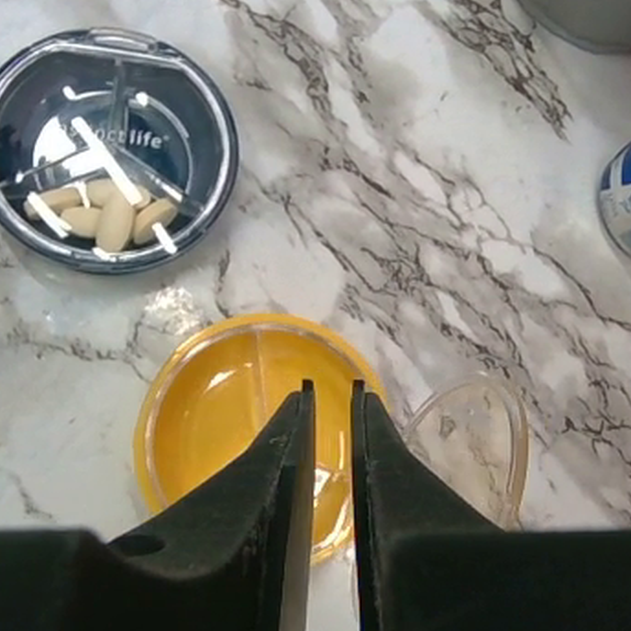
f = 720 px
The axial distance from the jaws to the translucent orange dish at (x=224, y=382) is 4.5 cm.
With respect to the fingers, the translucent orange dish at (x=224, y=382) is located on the left.
